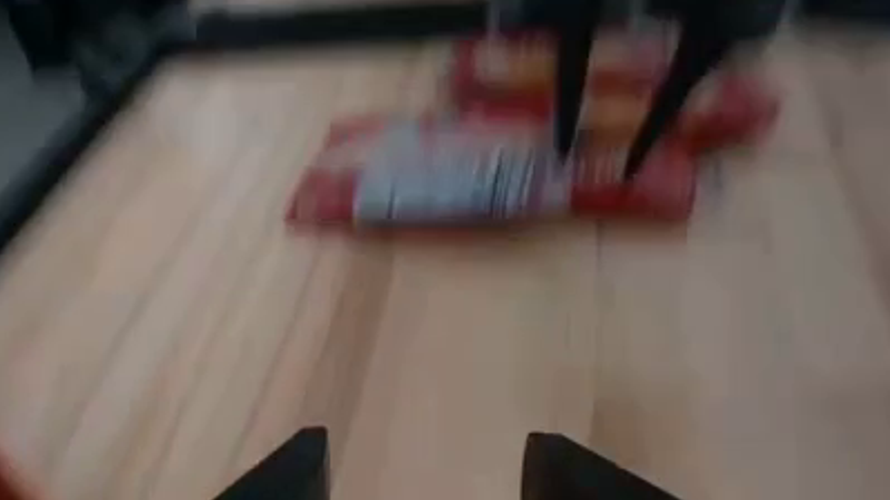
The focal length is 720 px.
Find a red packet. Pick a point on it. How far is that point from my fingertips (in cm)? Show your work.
Where the fingertips would meet: at (437, 468), depth ≈ 11.0 cm
Red packet: at (422, 170), depth ≈ 45.0 cm
Ahead = object depth − fingertip depth = 45.0 − 11.0 = 34.0 cm
Right of the fingertips ≈ 2.2 cm
Down from the fingertips ≈ -12.6 cm
Straight-line distance = √(ahead² + right² + down²) = √(34.0² + 2.2² + (-12.6)²) = 36.3 cm
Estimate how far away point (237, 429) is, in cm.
35.3
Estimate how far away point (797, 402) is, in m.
0.317
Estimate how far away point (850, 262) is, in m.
0.372
